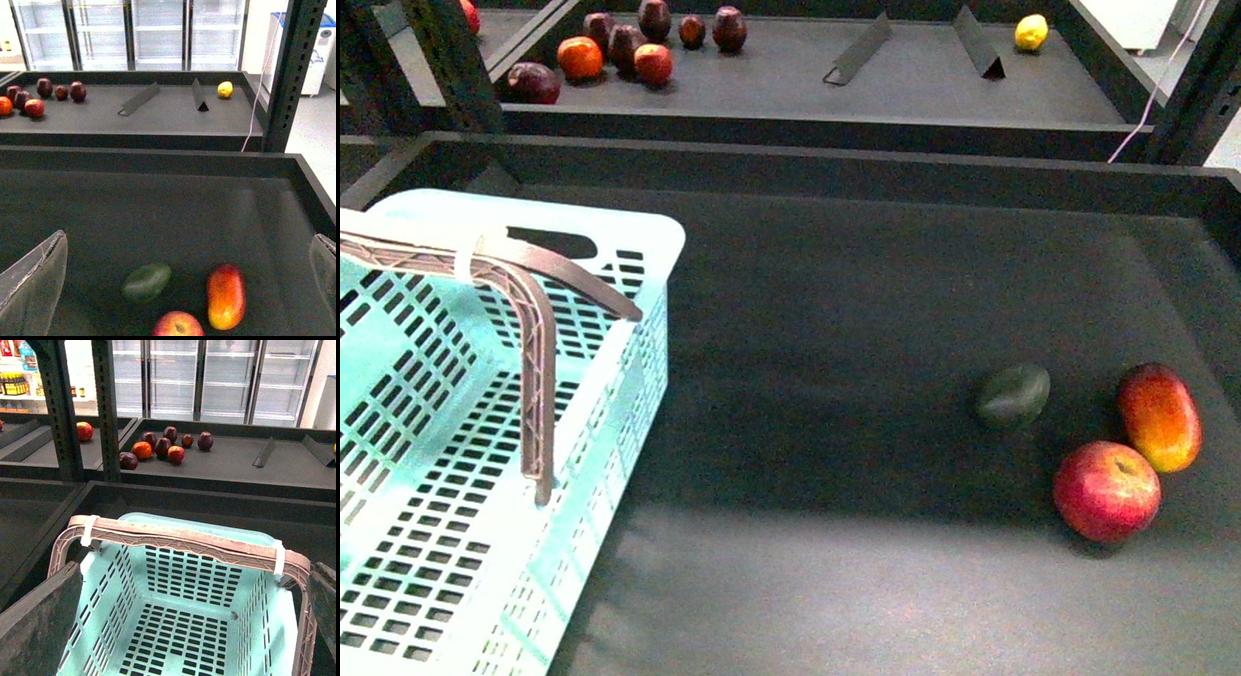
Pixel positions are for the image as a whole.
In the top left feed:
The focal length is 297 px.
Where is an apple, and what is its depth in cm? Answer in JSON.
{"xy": [179, 333], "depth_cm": 41.3}
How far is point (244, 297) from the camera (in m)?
0.488
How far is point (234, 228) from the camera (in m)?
0.673
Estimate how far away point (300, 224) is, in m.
0.686
